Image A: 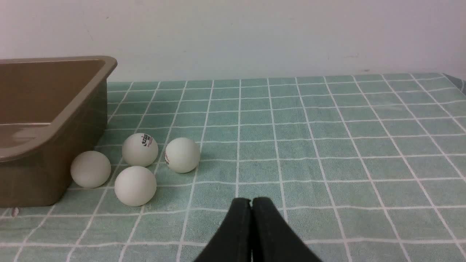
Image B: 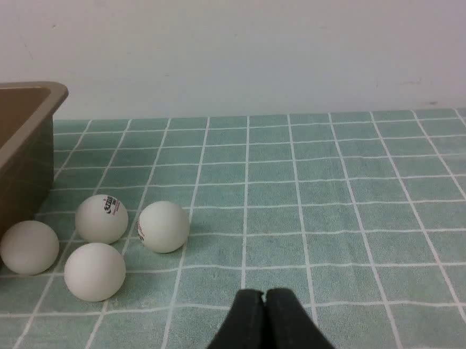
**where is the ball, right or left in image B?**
Left.

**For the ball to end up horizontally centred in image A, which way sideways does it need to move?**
Right.

